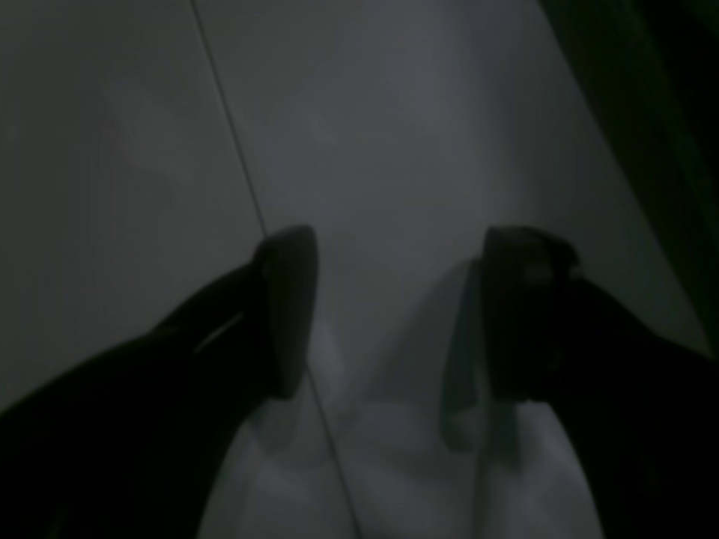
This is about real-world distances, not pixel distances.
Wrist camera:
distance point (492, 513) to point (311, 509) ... 5.4 cm.
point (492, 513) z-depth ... 11.5 cm.
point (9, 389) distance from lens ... 13.4 cm.
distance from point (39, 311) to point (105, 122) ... 5.9 cm.
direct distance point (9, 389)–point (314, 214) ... 10.6 cm.
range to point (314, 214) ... 12.1 cm.
